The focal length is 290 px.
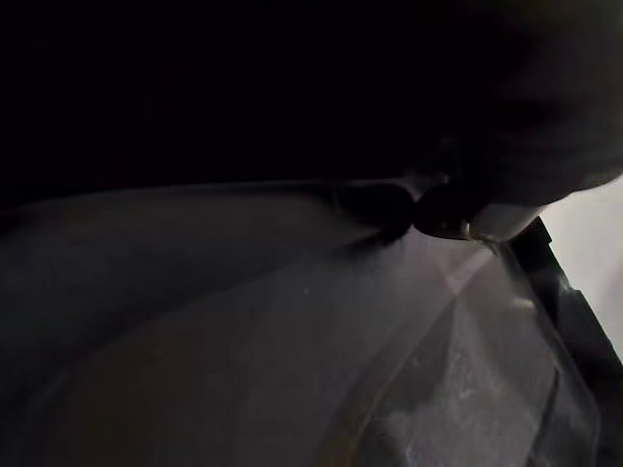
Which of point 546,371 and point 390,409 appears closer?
point 390,409

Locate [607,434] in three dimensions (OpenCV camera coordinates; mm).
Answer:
(174, 116, 174)

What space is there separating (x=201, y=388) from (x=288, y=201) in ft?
0.156

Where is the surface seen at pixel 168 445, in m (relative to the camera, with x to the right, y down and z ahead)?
(-0.031, 0.041, 0.060)

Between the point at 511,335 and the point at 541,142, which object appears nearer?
the point at 541,142

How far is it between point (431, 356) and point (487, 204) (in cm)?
6.8

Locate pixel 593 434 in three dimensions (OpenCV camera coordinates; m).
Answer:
(0.151, 0.106, 0.160)

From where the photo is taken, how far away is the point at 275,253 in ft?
0.249

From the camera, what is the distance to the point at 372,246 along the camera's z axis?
0.096 meters

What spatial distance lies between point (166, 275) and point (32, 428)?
3.1 centimetres

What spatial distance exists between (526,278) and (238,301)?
5.99 inches

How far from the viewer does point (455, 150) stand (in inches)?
3.67

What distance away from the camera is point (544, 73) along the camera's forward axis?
4.6 cm

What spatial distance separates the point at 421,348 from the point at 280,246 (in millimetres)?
67

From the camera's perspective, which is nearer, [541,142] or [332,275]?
[541,142]

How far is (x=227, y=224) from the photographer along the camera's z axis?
71 millimetres

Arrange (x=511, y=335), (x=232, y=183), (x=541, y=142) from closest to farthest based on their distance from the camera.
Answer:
(x=541, y=142) → (x=232, y=183) → (x=511, y=335)

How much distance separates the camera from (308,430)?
0.074 meters

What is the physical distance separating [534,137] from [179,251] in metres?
0.073

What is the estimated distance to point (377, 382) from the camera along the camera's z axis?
8.7cm

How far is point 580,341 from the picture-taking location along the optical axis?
164 millimetres

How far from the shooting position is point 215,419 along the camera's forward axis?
63 mm

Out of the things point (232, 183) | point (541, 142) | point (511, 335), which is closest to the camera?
point (541, 142)
